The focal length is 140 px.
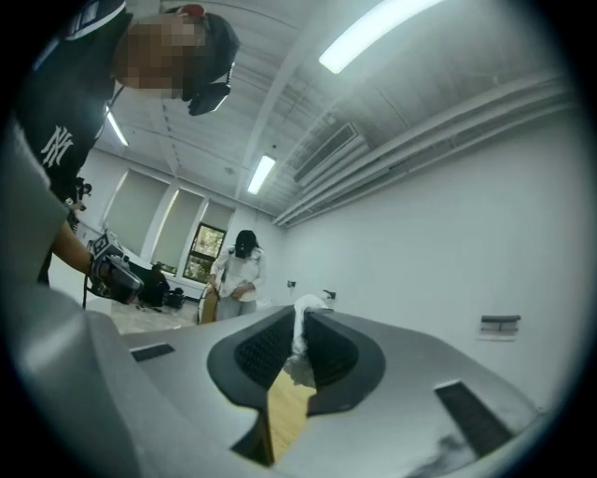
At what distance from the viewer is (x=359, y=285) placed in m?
1.463

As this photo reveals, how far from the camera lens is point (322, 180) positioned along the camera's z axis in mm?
2015

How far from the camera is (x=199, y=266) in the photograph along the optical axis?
2973 millimetres

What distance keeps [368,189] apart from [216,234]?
3.435 m

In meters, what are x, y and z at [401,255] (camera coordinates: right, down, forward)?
(0.956, 0.165, 1.158)

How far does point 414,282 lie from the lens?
0.984m

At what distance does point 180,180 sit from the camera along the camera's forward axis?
9.443 ft

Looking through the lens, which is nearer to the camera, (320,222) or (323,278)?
(323,278)

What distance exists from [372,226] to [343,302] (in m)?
0.958

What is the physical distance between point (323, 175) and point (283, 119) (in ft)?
3.040

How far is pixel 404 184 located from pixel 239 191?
10.576ft

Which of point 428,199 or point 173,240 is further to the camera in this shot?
point 173,240

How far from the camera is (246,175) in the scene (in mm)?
2556

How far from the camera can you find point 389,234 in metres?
1.325

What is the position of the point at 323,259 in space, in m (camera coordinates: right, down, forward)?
(0.364, 0.329, 2.148)

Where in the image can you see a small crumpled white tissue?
(300, 322)

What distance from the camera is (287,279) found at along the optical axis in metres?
2.910
